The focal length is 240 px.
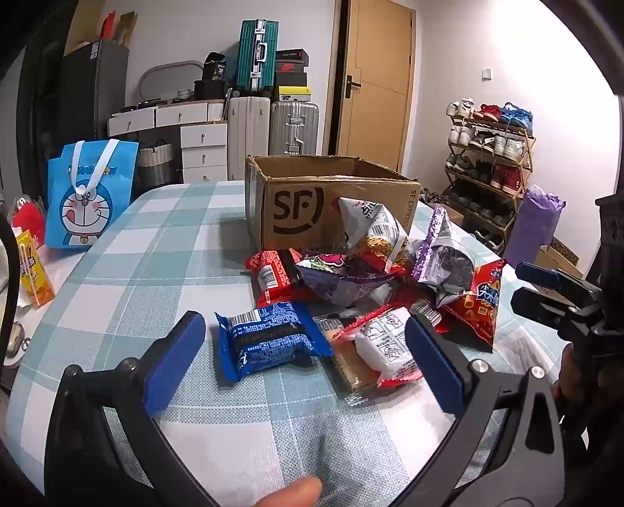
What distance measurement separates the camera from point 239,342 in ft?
0.680

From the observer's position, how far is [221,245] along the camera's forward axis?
0.413m

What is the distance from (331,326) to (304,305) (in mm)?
45

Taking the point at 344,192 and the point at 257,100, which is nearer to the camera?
the point at 344,192

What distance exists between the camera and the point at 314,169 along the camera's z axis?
513mm

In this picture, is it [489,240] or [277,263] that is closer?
[277,263]

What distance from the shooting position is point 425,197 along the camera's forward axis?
95.26 inches

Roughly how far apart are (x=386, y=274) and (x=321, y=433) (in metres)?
0.181

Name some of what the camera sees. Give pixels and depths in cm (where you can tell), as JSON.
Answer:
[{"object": "table", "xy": [164, 250], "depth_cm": 38.3}, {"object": "checked tablecloth", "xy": [137, 273], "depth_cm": 31.7}, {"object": "blue snack packet", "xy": [269, 343], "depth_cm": 20.5}, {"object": "blue cartoon bag", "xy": [90, 195]}, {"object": "open cardboard box", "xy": [312, 203], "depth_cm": 32.7}]

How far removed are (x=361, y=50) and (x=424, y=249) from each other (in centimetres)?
335.1

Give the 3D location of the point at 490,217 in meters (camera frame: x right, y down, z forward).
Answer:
(1.640, -0.252, 1.641)

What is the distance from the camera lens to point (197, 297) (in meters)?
0.296

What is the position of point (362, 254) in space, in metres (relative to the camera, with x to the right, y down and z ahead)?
(0.060, 0.009, 0.245)

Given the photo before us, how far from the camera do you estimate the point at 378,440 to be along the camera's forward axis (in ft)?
0.499

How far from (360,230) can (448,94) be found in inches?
126.75

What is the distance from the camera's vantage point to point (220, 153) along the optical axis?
2.130 m

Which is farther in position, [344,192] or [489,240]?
[489,240]

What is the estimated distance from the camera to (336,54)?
95.42 inches
